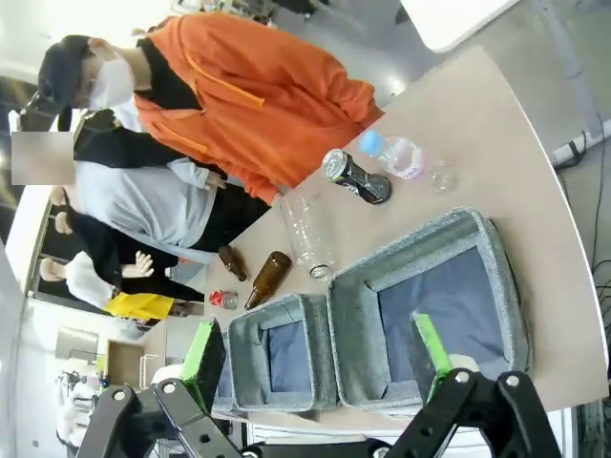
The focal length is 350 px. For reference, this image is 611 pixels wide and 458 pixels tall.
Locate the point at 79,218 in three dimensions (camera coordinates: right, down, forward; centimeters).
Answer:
(-86.9, -6.9, 113.4)

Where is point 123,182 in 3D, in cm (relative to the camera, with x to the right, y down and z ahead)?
(-66.6, -19.5, 113.6)

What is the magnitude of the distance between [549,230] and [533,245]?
3.1cm

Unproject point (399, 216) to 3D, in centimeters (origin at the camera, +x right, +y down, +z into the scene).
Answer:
(16.4, -3.5, 59.6)

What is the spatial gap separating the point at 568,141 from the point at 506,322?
1188 millimetres

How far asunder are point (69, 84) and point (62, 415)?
2.20 meters

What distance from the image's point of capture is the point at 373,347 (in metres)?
0.56

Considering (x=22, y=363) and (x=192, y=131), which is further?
(x=22, y=363)

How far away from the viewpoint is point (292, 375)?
0.73m

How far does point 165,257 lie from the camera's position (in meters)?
1.33

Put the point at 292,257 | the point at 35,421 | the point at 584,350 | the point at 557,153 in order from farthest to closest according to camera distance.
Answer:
the point at 35,421 > the point at 557,153 > the point at 292,257 > the point at 584,350

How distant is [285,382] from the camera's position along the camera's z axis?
0.74 meters

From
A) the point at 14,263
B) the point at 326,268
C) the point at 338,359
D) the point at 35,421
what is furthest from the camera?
the point at 14,263

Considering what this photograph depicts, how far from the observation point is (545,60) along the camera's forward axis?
1.14m

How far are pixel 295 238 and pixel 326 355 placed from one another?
0.33 m

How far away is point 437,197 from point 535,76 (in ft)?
3.97

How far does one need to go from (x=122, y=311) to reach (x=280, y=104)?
2124 millimetres

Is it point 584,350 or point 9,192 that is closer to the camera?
point 584,350

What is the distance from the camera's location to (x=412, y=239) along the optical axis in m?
0.47

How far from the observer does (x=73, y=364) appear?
4.11m

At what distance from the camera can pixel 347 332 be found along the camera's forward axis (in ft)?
1.82

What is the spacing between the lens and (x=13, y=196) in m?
3.91

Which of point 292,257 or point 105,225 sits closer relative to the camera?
point 292,257
